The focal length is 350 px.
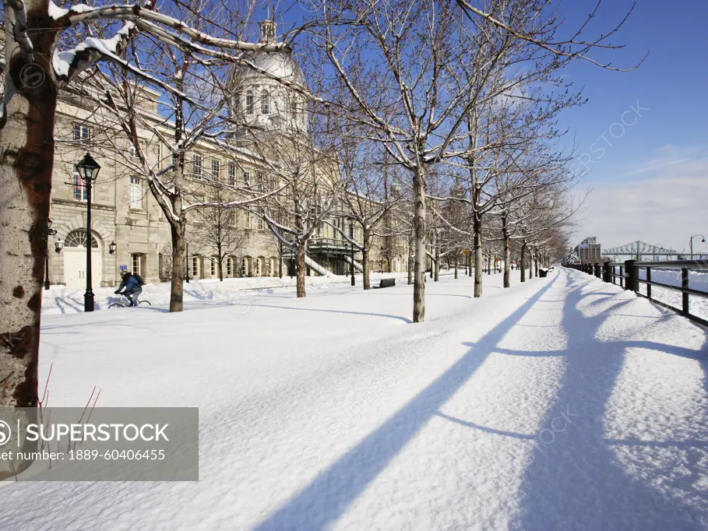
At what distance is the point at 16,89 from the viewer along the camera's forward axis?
8.70 feet

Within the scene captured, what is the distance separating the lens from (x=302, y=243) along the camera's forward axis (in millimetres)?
15018

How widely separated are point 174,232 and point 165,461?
943cm

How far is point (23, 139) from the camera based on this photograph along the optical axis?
2.62 metres

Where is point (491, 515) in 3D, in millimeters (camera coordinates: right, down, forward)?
(737, 1325, 1850)

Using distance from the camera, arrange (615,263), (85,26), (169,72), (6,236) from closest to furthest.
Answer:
(6,236) → (85,26) → (169,72) → (615,263)

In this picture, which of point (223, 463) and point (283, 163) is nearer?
point (223, 463)

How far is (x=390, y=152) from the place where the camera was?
892 centimetres

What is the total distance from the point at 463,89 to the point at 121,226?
30973 millimetres

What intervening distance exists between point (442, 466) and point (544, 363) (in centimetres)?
277

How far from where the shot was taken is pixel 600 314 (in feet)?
21.7

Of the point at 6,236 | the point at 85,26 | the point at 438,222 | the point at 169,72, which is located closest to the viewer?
the point at 6,236

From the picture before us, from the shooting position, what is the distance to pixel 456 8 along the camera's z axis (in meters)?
7.42

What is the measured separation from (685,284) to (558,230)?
104 feet

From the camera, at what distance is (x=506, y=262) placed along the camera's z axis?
64.3ft

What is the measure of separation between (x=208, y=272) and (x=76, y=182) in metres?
13.1

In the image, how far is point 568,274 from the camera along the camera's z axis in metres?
40.2

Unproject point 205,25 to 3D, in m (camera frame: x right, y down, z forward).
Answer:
(-3.37, -5.50, 8.24)

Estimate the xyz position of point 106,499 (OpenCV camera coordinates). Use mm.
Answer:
(-1434, 1360, 2127)

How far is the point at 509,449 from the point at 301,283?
13.4m

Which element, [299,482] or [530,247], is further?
[530,247]

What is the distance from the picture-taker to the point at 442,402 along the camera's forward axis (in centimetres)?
328

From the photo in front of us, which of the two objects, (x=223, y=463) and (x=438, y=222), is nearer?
(x=223, y=463)
